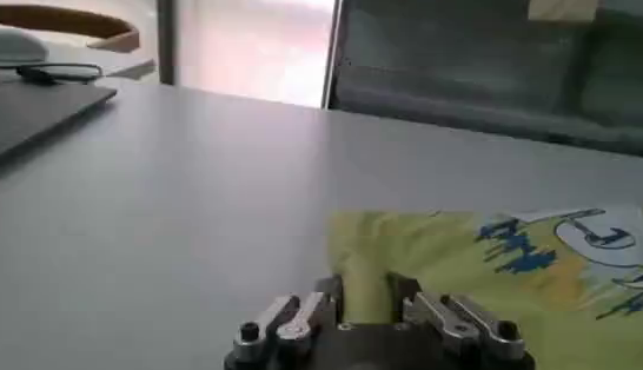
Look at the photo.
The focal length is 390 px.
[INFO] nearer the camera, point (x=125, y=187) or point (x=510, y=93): point (x=125, y=187)
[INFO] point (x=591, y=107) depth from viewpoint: 132.2 cm
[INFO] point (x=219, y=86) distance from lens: 173.6 cm
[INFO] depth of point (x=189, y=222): 27.1 cm
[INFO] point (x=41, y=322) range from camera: 18.1 cm
